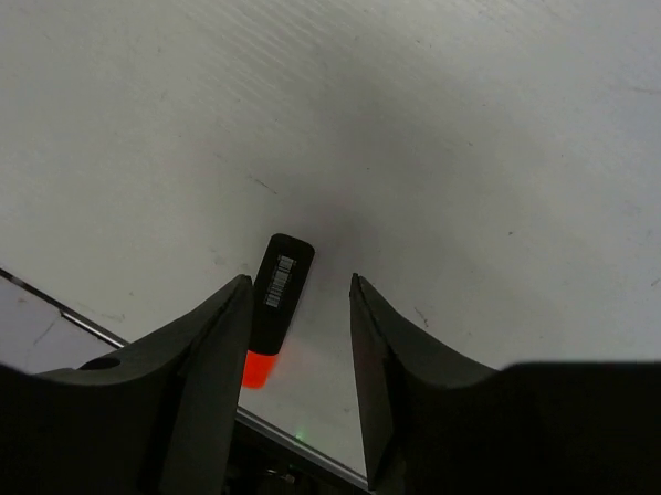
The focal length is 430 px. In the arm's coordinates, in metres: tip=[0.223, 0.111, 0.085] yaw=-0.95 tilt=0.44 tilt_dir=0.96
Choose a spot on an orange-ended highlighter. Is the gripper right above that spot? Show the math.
Orange-ended highlighter: at (282, 274)
Going straight down, the gripper lands at: (330, 202)
Error right in the picture ≈ -0.023 m
Error up in the picture ≈ -0.038 m
Picture right, in the arm's axes = (cos(yaw), sin(yaw)) = (cos(-0.95), sin(-0.95)) = (0.582, -0.813)
Picture up, in the arm's axes = (-sin(yaw), cos(yaw)) = (0.813, 0.582)
Move = error right × picture right + error up × picture up = -0.023 × (0.582, -0.813) + (-0.038) × (0.813, 0.582) = (-0.044, -0.003) m
Target = tip + move = (0.223, 0.111) + (-0.044, -0.003) = (0.179, 0.108) m
Distance to move = √((-0.044)² + (-0.003)²) = 0.044 m
Lined up (within 0.02 m)? 0.044 ≥ 0.02, so no
